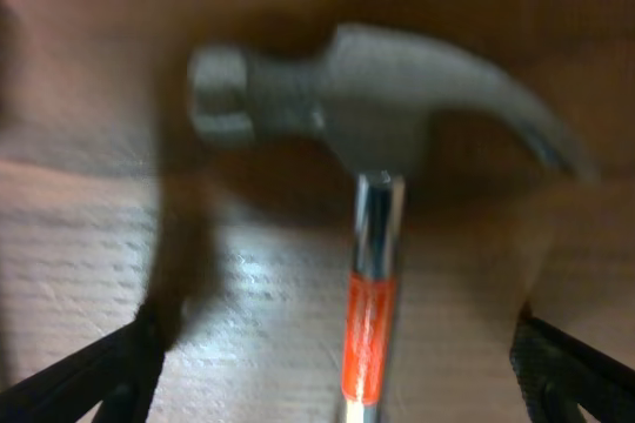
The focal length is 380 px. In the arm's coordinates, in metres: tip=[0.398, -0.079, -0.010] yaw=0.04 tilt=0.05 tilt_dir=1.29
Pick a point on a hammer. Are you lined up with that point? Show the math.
Hammer: at (354, 98)
Where the gripper would land: (333, 340)
Error right in the picture ≈ 0.004 m
Error up in the picture ≈ 0.060 m
Picture right, in the arm's axes = (cos(yaw), sin(yaw)) = (cos(0.04), sin(0.04)) = (0.999, 0.040)
Picture up, in the arm's axes = (-sin(yaw), cos(yaw)) = (-0.040, 0.999)
Move = error right × picture right + error up × picture up = 0.004 × (0.999, 0.040) + 0.060 × (-0.040, 0.999) = (0.002, 0.060) m
Target = tip + move = (0.398, -0.079) + (0.002, 0.060) = (0.400, -0.019) m
Length of the move = √(0.002² + 0.060²) = 0.060 m
Lined up (within 0.02 m)? 0.060 ≥ 0.02, so no
